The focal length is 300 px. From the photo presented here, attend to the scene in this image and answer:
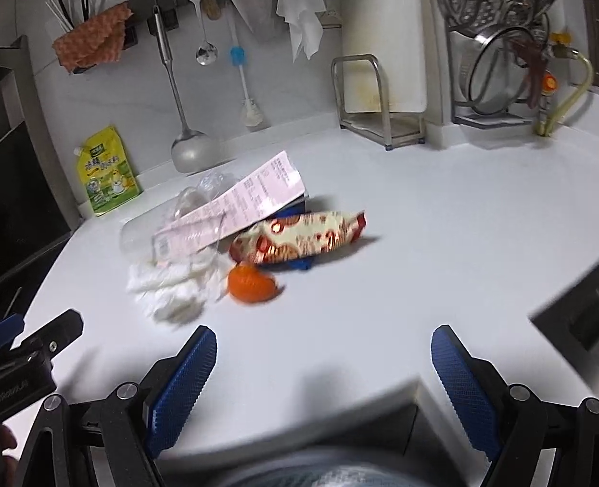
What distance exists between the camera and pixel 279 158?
11.87 inches

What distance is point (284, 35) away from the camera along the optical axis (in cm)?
51.5

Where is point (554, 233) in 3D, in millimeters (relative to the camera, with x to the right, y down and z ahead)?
(261, -14, 222)

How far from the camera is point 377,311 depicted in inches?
8.14

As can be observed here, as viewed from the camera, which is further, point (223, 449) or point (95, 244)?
point (95, 244)

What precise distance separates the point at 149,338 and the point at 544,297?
0.335 m

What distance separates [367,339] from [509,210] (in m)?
0.229

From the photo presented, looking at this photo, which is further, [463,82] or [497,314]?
[463,82]

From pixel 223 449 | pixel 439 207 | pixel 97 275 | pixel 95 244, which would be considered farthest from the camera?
pixel 95 244

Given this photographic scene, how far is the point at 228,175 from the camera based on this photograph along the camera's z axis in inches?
14.97

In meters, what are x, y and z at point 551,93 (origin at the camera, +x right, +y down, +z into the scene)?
(0.490, -0.313, 0.369)

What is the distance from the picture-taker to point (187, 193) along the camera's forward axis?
332 mm

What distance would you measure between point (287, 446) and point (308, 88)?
65.0cm

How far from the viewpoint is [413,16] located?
30.3 centimetres

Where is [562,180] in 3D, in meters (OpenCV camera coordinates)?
(0.383, -0.100, 0.300)

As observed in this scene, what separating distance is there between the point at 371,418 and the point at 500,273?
0.156 metres

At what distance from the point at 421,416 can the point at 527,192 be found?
0.309 m

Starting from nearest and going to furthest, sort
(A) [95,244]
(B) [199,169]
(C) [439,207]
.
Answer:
(C) [439,207], (A) [95,244], (B) [199,169]

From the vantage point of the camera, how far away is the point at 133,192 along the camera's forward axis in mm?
583

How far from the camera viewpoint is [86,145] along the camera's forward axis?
20.29 inches

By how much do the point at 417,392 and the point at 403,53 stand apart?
425 millimetres

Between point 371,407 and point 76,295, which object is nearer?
point 371,407

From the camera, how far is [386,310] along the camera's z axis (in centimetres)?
20.5
